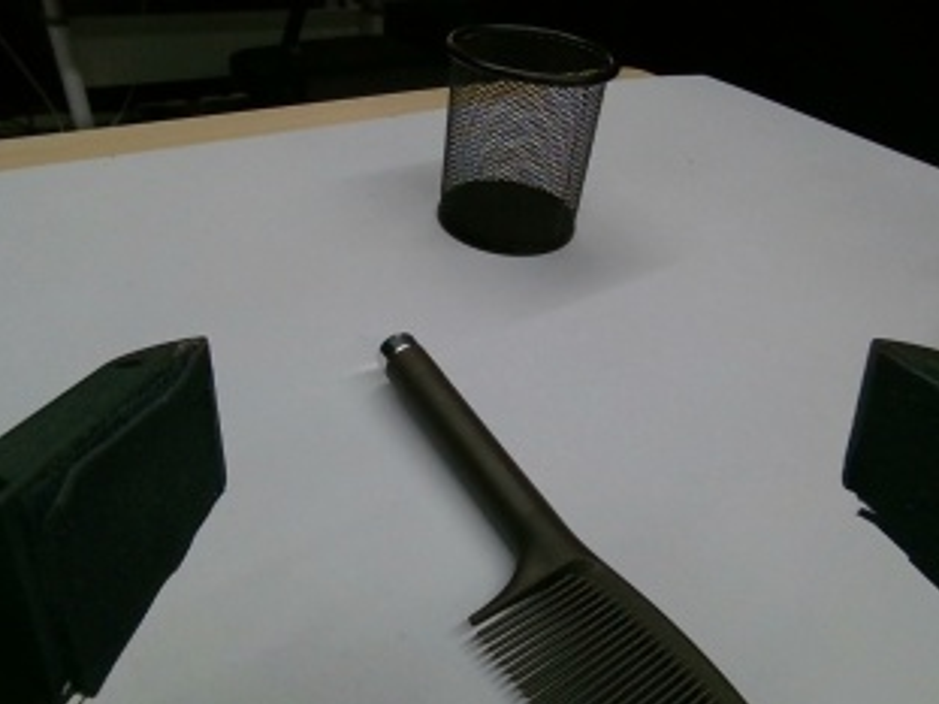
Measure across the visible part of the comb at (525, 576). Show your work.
True span ≈ 4.1 cm
Edge pixels: (473, 625), (571, 534)
Span in the image = √((571 − 473)² + (625 − 534)²) = 134 px
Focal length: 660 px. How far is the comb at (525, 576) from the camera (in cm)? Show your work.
Depth = focal length × true span ÷ span in the image = 660 × 4.1 ÷ 134 = 20.2 cm
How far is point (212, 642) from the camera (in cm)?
18.0
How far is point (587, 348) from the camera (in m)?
0.307
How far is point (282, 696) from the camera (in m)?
0.171
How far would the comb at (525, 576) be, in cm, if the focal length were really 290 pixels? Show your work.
Depth = focal length × true span ÷ span in the image = 290 × 4.1 ÷ 134 = 8.9 cm
